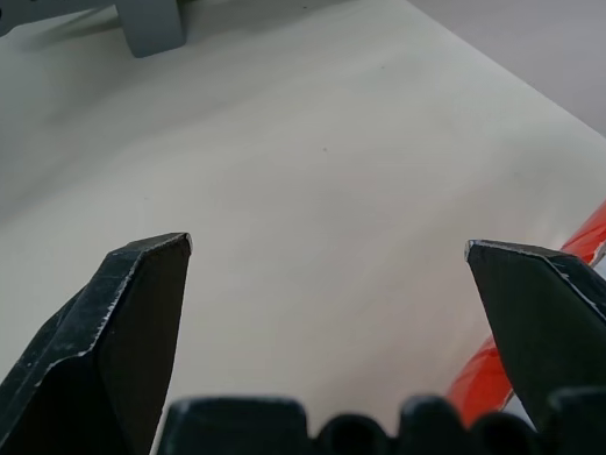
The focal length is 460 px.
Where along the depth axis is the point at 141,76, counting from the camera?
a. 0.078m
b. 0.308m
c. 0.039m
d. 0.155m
b. 0.308m
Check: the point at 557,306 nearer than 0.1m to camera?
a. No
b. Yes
b. Yes
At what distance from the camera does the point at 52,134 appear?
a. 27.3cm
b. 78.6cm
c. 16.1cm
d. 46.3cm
a. 27.3cm
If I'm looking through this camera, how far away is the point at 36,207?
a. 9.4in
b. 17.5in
a. 9.4in
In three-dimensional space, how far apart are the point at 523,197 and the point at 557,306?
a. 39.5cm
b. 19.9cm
b. 19.9cm
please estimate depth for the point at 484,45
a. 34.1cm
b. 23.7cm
a. 34.1cm
